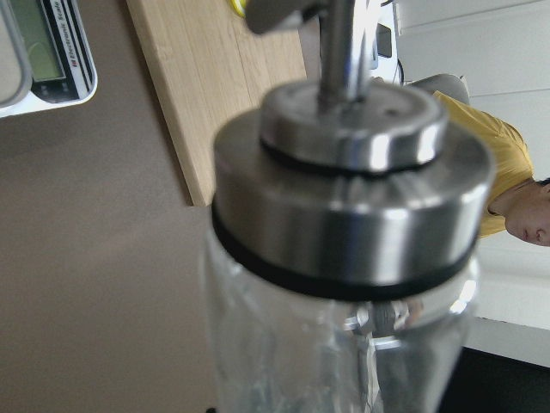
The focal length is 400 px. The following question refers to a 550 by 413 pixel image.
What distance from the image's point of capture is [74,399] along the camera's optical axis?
0.302 metres

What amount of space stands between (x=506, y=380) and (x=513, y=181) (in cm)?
71.2

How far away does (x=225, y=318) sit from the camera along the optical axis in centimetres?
30.6

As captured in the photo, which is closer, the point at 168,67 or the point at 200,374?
the point at 168,67

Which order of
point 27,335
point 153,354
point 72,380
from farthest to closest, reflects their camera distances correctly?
1. point 153,354
2. point 72,380
3. point 27,335

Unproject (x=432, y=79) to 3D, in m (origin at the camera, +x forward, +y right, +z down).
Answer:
(1.274, 0.502, -0.403)

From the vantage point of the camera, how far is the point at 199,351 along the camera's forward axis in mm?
409

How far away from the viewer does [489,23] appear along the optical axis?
1.994 metres

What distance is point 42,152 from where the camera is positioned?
0.907 feet

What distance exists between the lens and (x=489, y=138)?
1111 millimetres

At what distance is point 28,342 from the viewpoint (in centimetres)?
27.3

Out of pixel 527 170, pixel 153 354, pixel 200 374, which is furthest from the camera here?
pixel 527 170

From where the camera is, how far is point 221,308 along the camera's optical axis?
0.314 m

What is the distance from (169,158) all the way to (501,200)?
110.3cm

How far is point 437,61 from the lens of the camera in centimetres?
218.3

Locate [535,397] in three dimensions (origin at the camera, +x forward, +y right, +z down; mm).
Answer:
(609, 401, 297)

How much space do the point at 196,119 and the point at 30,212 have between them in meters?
0.161

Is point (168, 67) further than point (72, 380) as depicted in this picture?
Yes

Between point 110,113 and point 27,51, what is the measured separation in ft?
0.256

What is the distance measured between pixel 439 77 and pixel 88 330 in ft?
4.180

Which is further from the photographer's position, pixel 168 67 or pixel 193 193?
pixel 193 193

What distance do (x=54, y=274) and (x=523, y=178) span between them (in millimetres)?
1253

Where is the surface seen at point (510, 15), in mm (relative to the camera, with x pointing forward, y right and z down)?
(1934, 1144, -926)
